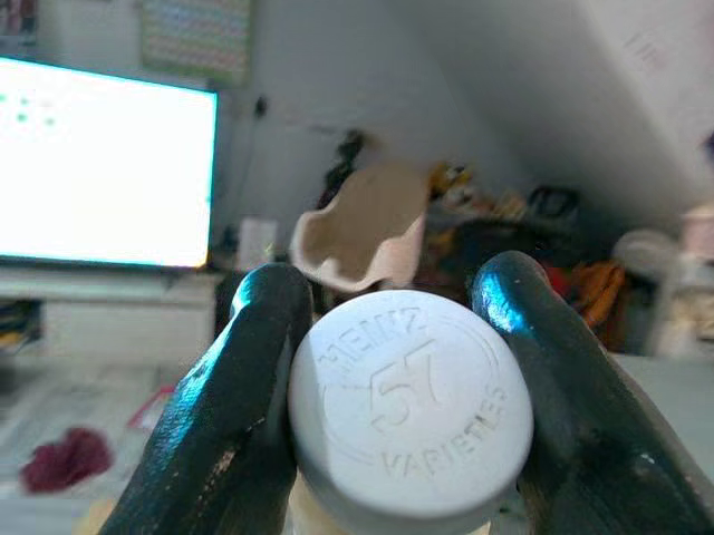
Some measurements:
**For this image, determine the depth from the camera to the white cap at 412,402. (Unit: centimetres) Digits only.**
6.6

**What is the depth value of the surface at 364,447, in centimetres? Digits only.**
6.3

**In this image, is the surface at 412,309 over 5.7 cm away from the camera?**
yes

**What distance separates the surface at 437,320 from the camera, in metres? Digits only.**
0.076

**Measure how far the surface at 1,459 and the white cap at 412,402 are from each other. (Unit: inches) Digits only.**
55.4

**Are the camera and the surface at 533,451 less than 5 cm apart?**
no

